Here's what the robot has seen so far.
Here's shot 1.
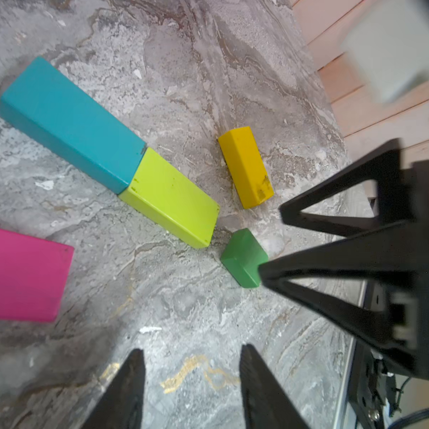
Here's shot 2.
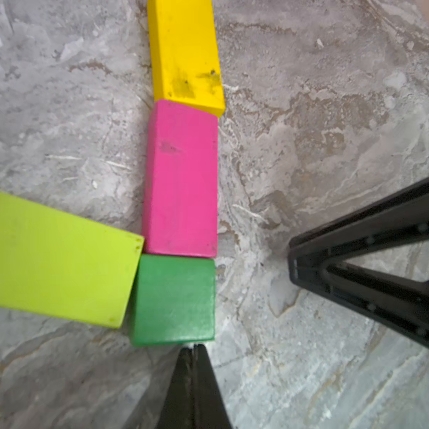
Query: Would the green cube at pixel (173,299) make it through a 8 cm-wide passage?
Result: yes
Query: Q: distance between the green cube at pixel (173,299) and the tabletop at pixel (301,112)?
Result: roughly 13.5 cm
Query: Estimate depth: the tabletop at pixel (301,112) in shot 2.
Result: roughly 15.2 cm
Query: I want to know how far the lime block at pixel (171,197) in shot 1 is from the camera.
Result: roughly 13.7 cm
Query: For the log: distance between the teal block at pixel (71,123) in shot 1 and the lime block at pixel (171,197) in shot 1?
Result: roughly 5.8 cm
